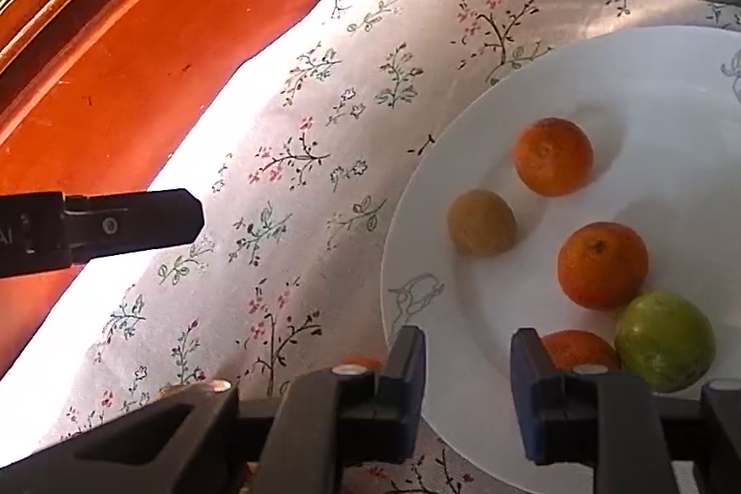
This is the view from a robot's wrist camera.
Q: Give me the width of the dull yellow-green fruit at <480, 223>, please. Use cm. Roughly is fine.
A: 3 centimetres
Q: How far away does the dull yellow-green fruit at <480, 223> sit from the point where this was shot? Use cm. Roughly is fine.
A: I'd say 25 centimetres.
